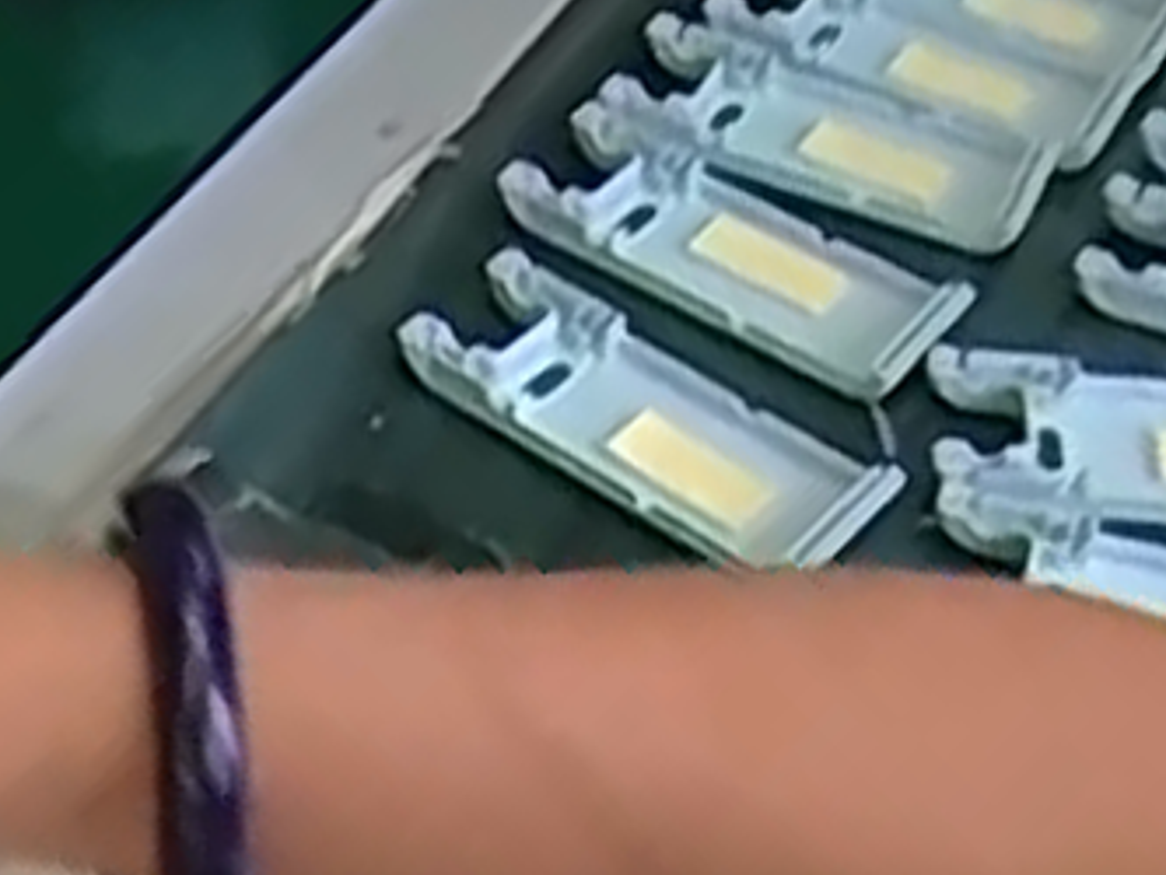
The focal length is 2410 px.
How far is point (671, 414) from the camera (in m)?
0.50
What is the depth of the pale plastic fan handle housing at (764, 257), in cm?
54.6
